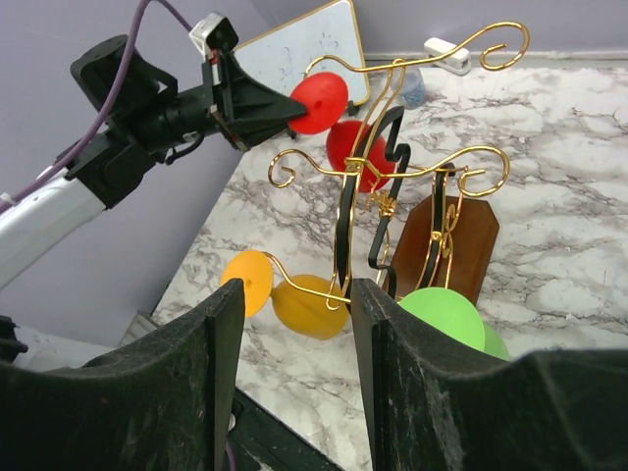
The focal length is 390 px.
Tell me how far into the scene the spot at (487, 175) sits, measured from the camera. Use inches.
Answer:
23.8 in
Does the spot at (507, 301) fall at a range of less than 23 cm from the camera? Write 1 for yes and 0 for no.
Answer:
0
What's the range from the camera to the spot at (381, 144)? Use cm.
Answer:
39.7 cm
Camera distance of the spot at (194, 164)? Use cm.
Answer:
88.5 cm
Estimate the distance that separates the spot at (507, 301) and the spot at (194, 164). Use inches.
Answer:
27.5 in
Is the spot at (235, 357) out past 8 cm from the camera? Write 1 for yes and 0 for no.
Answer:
1
